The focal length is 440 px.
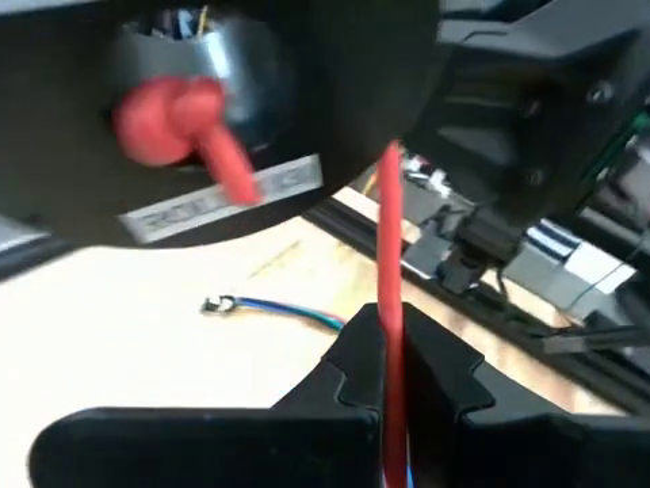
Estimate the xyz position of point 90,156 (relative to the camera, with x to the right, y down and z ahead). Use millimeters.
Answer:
(-35, -13, 65)

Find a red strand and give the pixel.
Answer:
(387,258)

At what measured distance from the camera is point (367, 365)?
7.0 centimetres

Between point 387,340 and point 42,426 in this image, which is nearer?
point 387,340

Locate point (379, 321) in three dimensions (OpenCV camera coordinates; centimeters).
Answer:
(1.1, 1.6, 9.0)

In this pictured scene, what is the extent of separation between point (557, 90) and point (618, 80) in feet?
0.041

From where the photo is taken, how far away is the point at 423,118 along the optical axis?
0.367 ft

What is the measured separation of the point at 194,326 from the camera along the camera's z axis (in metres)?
0.434

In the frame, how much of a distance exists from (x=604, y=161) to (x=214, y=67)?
0.103 meters

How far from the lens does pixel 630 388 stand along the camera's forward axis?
60.1 centimetres

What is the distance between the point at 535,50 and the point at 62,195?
0.102 m

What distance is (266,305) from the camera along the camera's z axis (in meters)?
0.491

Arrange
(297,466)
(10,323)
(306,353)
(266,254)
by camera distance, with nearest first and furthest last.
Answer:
1. (297,466)
2. (10,323)
3. (306,353)
4. (266,254)

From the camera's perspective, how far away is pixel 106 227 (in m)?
0.078

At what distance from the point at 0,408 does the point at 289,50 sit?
36.4cm

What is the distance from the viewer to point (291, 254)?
1.948ft

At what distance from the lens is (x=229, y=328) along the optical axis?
44.9 centimetres

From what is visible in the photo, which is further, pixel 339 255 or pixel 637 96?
pixel 339 255
